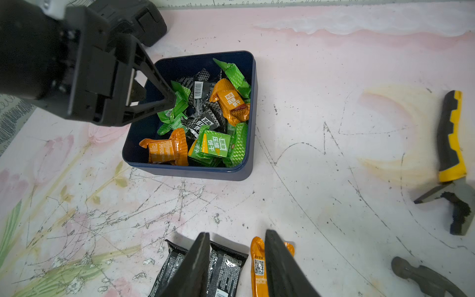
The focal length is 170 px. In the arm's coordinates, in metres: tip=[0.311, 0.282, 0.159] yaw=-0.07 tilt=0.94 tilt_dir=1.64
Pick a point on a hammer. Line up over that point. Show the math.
Hammer: pixel (424, 278)
Where the gripper would land: (253, 237)
Error right in the picture: about 0.168 m
Error up in the picture: about -0.032 m
Picture right, in the arm's axes = (cos(yaw), sin(yaw)) = (cos(-0.07), sin(-0.07)) = (0.998, -0.070)
Picture up, in the arm's axes = (-sin(yaw), cos(yaw)) = (0.070, 0.998)
Move = error right * picture right + error up * picture up = 0.168 * (0.998, -0.070) + (-0.032) * (0.070, 0.998) = (0.165, -0.044) m
Goal = tip + move = (0.311, 0.282) + (0.165, -0.044) = (0.476, 0.238) m
Distance to move = sqrt(0.165^2 + (-0.044)^2) = 0.171 m
Already lined up (within 0.02 m)? 0.171 >= 0.02, so no
